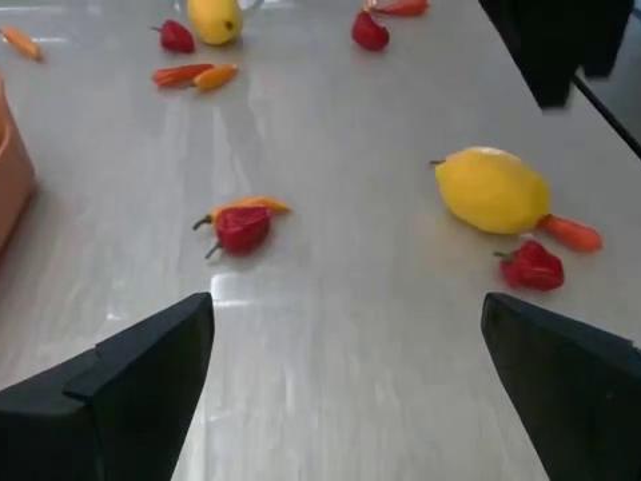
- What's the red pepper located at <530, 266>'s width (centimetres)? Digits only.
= 3.2
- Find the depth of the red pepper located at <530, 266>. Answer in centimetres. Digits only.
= 24.6
